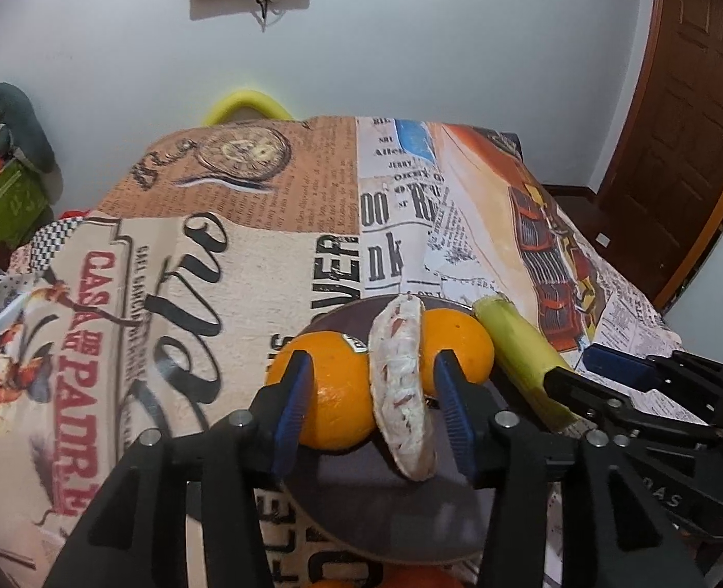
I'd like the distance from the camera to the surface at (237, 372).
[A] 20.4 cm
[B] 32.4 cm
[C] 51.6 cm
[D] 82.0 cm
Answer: A
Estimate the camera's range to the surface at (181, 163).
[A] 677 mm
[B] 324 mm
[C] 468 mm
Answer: B
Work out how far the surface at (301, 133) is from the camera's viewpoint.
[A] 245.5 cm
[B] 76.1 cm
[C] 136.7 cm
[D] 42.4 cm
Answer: D
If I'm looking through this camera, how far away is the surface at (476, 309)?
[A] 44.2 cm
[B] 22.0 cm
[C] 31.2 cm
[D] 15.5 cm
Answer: B
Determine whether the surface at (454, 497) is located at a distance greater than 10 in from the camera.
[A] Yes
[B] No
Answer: B
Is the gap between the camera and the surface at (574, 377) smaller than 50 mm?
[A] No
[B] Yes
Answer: A
